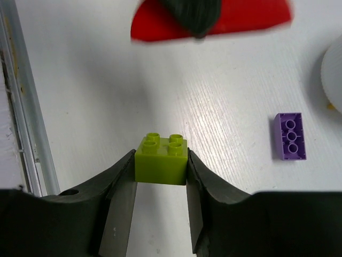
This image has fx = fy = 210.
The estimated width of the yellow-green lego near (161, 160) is 3.1 cm.
